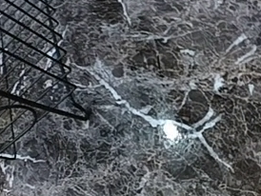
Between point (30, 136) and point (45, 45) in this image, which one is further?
point (45, 45)

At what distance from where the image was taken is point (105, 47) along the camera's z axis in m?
0.37

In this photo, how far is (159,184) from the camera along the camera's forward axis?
28.3 centimetres

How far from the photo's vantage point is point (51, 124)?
0.38 metres

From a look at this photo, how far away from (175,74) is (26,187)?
8.99 inches

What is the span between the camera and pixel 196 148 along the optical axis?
273 millimetres

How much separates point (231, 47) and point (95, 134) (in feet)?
0.54

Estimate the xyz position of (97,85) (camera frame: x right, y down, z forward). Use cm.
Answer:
(-3.6, -1.4, 35.9)

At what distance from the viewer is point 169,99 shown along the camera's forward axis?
0.30m

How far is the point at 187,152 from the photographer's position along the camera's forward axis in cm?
27.7

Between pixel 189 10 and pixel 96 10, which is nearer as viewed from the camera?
pixel 189 10

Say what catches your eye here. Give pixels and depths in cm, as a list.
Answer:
- dark marble counter (191, 166): 27.1 cm

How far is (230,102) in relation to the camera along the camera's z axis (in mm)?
268

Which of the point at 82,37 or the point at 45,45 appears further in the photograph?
the point at 45,45

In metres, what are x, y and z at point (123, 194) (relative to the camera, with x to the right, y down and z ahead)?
(-0.008, 0.091, 0.300)

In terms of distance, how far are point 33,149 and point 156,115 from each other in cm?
17.3

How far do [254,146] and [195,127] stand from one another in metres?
0.06

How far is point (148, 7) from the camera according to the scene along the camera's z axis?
1.158ft
